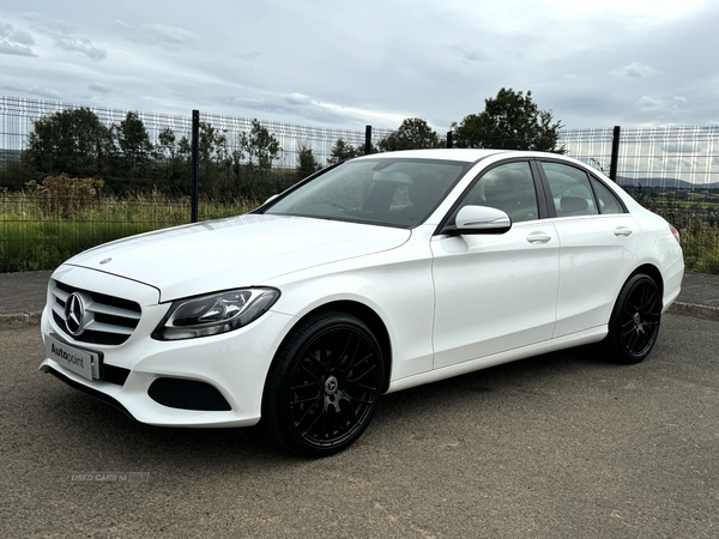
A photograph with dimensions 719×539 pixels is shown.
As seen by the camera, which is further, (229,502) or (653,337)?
(653,337)

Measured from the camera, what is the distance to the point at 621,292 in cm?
517

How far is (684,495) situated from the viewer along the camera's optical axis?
3143 mm

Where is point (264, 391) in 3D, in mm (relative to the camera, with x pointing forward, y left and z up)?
(3135, 451, -576)

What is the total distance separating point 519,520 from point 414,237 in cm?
161

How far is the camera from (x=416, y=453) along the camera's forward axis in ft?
11.6

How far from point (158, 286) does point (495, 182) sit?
93.0 inches

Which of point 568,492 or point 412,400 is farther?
point 412,400

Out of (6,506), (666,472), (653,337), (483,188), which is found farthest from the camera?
(653,337)

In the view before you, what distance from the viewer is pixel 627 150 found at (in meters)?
11.4

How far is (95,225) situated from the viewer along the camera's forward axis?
32.4 ft

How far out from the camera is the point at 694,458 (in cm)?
359

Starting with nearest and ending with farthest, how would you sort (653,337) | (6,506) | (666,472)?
(6,506), (666,472), (653,337)

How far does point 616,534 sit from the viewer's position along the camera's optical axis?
2764mm

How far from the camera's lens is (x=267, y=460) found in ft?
11.1

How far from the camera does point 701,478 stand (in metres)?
3.34

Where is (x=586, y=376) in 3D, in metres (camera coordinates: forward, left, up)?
(5.05, -1.73, -0.82)

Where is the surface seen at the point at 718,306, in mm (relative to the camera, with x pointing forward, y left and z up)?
(7355, -3988, -406)

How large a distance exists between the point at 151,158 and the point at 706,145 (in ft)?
28.9

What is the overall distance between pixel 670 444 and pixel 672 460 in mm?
238

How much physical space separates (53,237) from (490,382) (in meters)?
7.29

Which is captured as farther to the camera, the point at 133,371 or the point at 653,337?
the point at 653,337

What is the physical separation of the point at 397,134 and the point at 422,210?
8.56m
